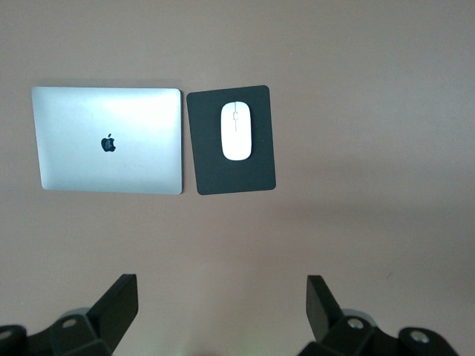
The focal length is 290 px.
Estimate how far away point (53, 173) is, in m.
0.61
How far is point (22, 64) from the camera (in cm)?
57.1
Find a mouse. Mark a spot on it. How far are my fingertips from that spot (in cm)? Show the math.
Where the fingertips would meet: at (221, 289), depth ≈ 16.4 cm
Mouse: at (236, 131), depth ≈ 55.8 cm
Forward = object depth - fingertip depth = 55.8 - 16.4 = 39.4 cm
Right of the fingertips ≈ 0.4 cm
Down from the fingertips ≈ -15.8 cm
Distance = sqrt(forward^2 + right^2 + down^2) = sqrt(39.4^2 + 0.4^2 + (-15.8)^2) = 42.5 cm
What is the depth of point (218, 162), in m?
0.59
